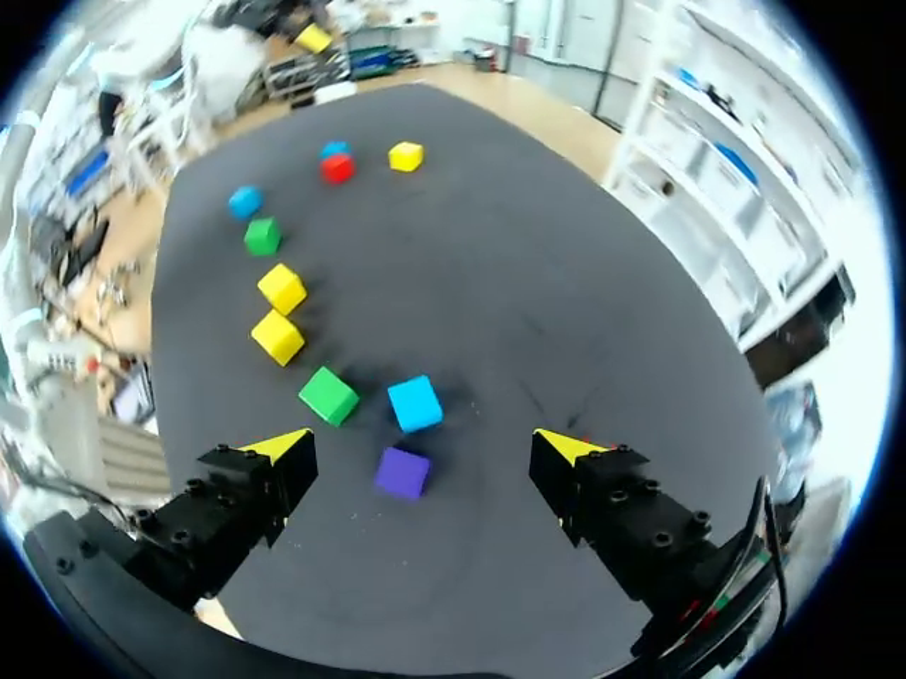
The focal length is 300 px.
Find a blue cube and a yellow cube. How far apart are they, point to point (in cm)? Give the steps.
Blue cube: at (414, 399), depth ≈ 20.2 cm
Yellow cube: at (275, 333), depth ≈ 21.9 cm
Offset across the image ≈ 12.3 cm
Depth offset = 21.9 - 20.2 = 1.7 cm
Total distance = √(offset across the image² + depth offset²) = √(12.3² + 1.7²) = 12.4 cm
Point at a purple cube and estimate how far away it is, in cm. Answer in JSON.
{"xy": [401, 477], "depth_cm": 17.6}
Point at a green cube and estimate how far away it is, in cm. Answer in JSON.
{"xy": [326, 395], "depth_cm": 20.0}
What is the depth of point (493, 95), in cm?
236.8
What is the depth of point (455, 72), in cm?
279.0
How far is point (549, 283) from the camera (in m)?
0.29
